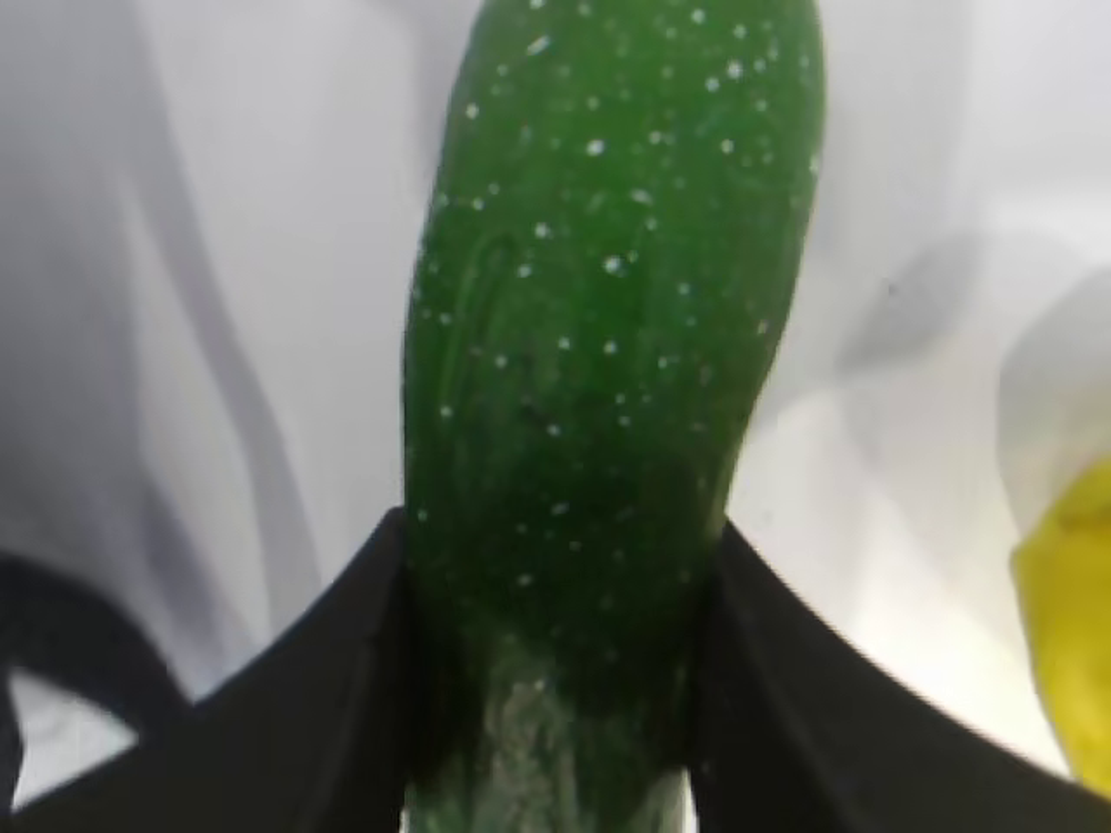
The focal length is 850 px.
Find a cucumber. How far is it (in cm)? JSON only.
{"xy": [618, 212], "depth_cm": 7.3}
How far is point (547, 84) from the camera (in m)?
0.073
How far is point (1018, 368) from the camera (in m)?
0.116
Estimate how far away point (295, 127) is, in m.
0.140
